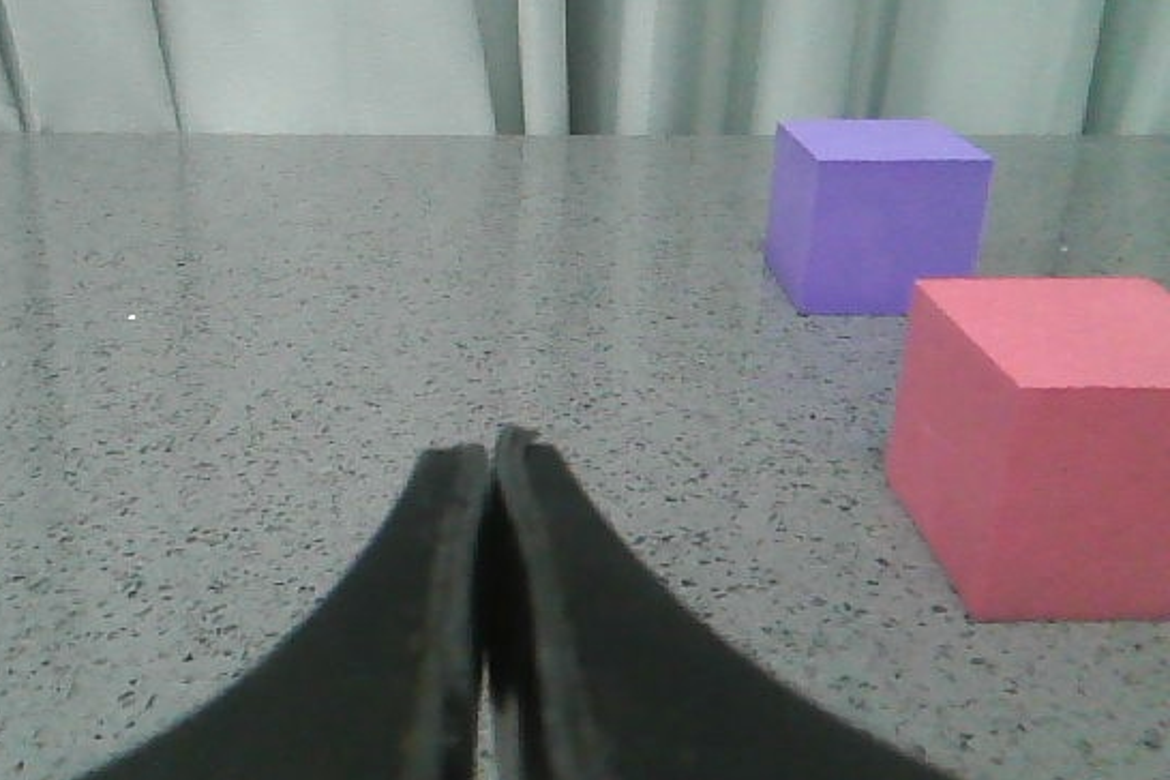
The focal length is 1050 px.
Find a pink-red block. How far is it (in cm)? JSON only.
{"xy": [1029, 442], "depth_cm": 22.2}
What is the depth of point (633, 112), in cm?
65.6
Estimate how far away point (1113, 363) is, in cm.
22.7
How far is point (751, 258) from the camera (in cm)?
44.8
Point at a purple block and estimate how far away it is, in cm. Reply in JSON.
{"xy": [877, 200], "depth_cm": 37.5}
